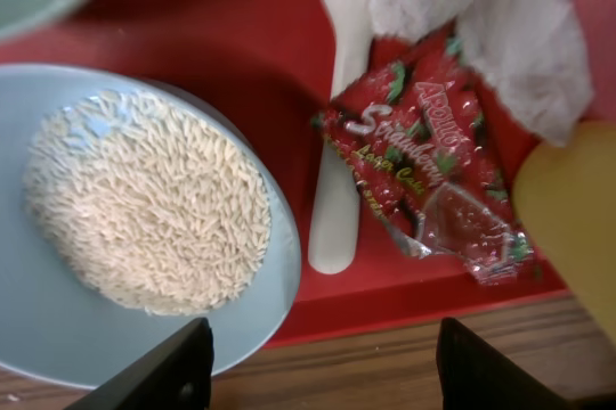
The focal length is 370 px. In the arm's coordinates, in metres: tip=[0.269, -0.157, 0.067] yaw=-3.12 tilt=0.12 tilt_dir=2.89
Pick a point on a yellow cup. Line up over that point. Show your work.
Yellow cup: pixel (613, 238)
Going straight down, the gripper lands at: (306, 202)
Offset right in the image ≈ 0.093 m
Offset up in the image ≈ 0.011 m, ignoring height (the point only appears below the landing spot because of the viewpoint)
Image right, in the arm's axes = (cos(yaw), sin(yaw)) = (cos(-3.12), sin(-3.12)) = (-1.000, -0.022)
Image up, in the arm's axes = (-sin(yaw), cos(yaw)) = (0.022, -1.000)
Move = offset right × image right + offset up × image up = 0.093 × (-1.000, -0.022) + 0.011 × (0.022, -1.000) = (-0.093, -0.013) m
Target = tip + move = (0.269, -0.157) + (-0.093, -0.013) = (0.176, -0.170) m
Length of the move = √((-0.093)² + (-0.013)²) = 0.094 m
Lined up already (within 0.02 m)? 0.094 ≥ 0.02, so no
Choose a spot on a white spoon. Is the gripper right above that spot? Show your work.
White spoon: pixel (339, 181)
Going straight down, the gripper lands at: (306, 202)
Offset right in the image ≈ 0.014 m
Offset up in the image ≈ 0.010 m
Image right, in the arm's axes = (cos(yaw), sin(yaw)) = (cos(-3.12), sin(-3.12)) = (-1.000, -0.022)
Image up, in the arm's axes = (-sin(yaw), cos(yaw)) = (0.022, -1.000)
Move = offset right × image right + offset up × image up = 0.014 × (-1.000, -0.022) + 0.010 × (0.022, -1.000) = (-0.014, -0.010) m
Target = tip + move = (0.269, -0.157) + (-0.014, -0.010) = (0.255, -0.167) m
Length of the move = √((-0.014)² + (-0.010)²) = 0.017 m
Lined up (within 0.02 m)? 0.017 < 0.02, so yes
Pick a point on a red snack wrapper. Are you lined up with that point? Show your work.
Red snack wrapper: pixel (426, 171)
Going straight down, the gripper lands at: (306, 202)
Offset right in the image ≈ 0.048 m
Offset up in the image ≈ 0.017 m
Image right, in the arm's axes = (cos(yaw), sin(yaw)) = (cos(-3.12), sin(-3.12)) = (-1.000, -0.022)
Image up, in the arm's axes = (-sin(yaw), cos(yaw)) = (0.022, -1.000)
Move = offset right × image right + offset up × image up = 0.048 × (-1.000, -0.022) + 0.017 × (0.022, -1.000) = (-0.048, -0.018) m
Target = tip + move = (0.269, -0.157) + (-0.048, -0.018) = (0.221, -0.175) m
Length of the move = √((-0.048)² + (-0.018)²) = 0.051 m
Lined up (within 0.02 m)? 0.051 ≥ 0.02, so no
